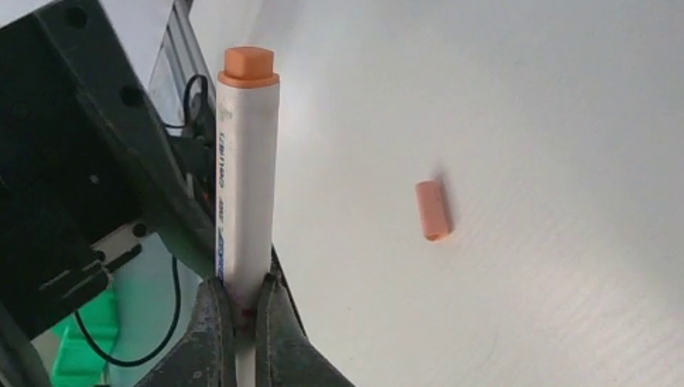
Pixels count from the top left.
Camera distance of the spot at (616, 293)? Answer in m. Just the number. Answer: 0.245
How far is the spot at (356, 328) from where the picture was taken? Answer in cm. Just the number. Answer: 37.9
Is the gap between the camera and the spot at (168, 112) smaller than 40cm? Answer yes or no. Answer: No
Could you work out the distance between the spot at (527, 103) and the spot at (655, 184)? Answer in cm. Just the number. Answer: 7.2
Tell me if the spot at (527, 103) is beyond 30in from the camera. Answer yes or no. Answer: No
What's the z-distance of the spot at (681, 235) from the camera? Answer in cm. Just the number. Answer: 22.9
